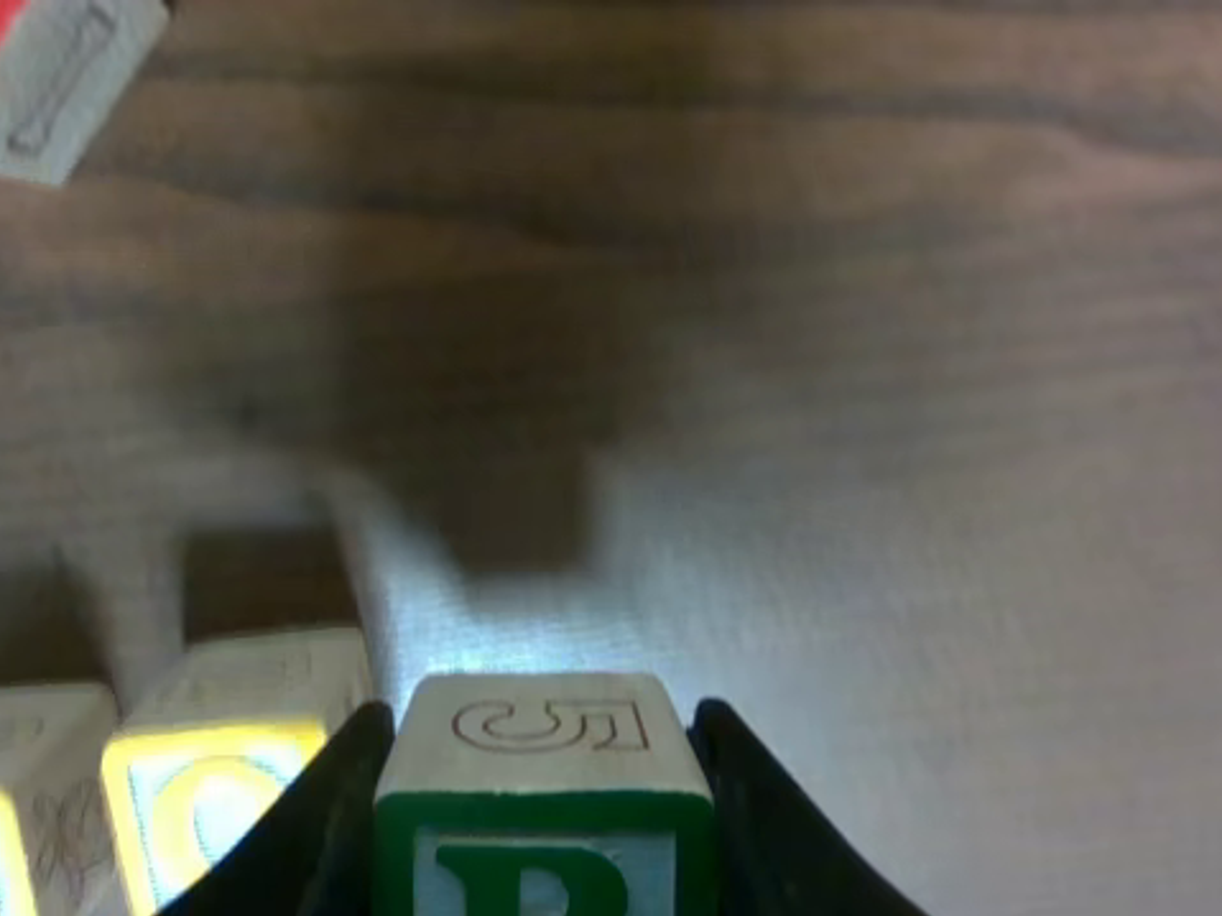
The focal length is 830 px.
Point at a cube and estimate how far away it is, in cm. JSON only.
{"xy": [547, 802], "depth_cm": 7.6}
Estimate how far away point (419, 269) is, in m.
0.124
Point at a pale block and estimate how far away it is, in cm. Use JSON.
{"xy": [218, 741], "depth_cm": 10.5}
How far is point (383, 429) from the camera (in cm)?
12.8
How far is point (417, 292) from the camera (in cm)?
12.4
